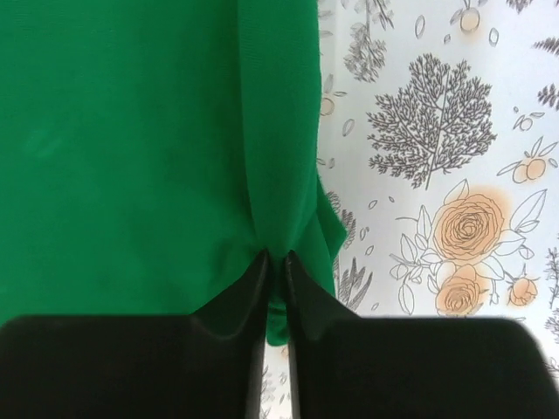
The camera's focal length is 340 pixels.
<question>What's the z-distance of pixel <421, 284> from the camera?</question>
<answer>18.7 cm from the camera.</answer>
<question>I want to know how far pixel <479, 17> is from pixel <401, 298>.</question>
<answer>Looks like 13.9 cm.</answer>
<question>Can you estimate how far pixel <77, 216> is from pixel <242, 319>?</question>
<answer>11.1 cm</answer>
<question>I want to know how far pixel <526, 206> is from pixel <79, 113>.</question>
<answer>~21.9 cm</answer>
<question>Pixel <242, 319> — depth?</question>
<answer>Looks like 7.8 cm.</answer>
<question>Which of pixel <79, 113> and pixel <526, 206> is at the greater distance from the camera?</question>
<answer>I think pixel <526, 206>.</answer>
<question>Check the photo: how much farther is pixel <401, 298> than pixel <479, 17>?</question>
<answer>Around 4.1 cm, I think.</answer>
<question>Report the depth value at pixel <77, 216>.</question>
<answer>The depth is 15.0 cm.</answer>
